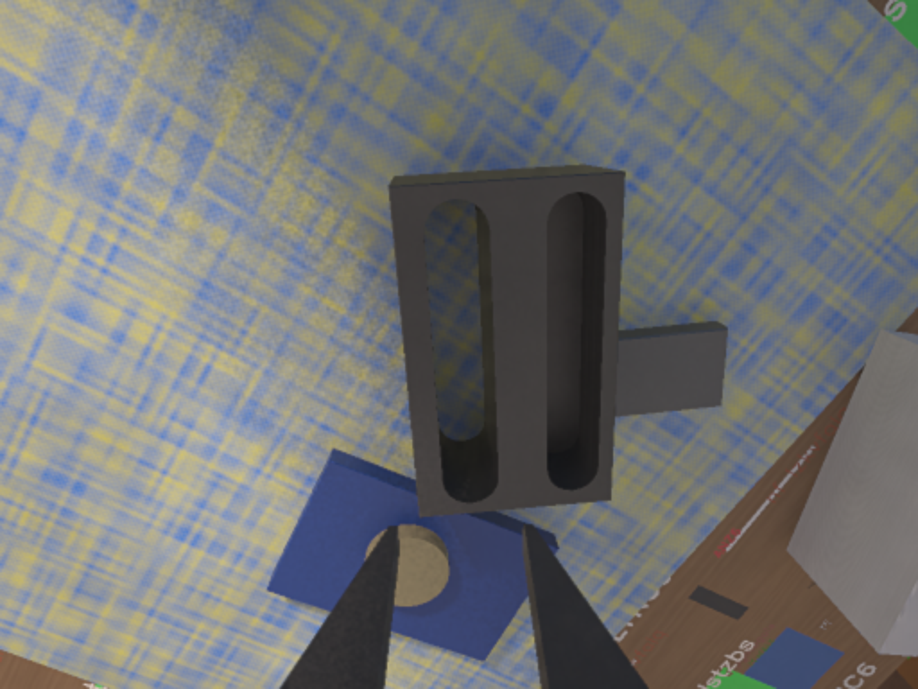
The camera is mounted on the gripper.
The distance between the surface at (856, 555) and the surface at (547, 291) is 19.2 centimeters.
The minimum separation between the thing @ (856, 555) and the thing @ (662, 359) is 7.0 centimeters.
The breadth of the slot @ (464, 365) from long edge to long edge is 2.2 centimeters.
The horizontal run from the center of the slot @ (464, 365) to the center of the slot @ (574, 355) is 4.0 centimeters.
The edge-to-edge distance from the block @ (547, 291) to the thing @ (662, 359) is 1.2 centimeters.
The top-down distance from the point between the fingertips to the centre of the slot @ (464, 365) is 1.9 centimeters.
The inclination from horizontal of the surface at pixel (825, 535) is 90 deg.
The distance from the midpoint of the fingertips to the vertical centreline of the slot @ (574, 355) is 5.1 centimeters.
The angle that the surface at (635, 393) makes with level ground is 0 deg.
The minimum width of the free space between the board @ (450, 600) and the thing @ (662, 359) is 7.4 centimeters.
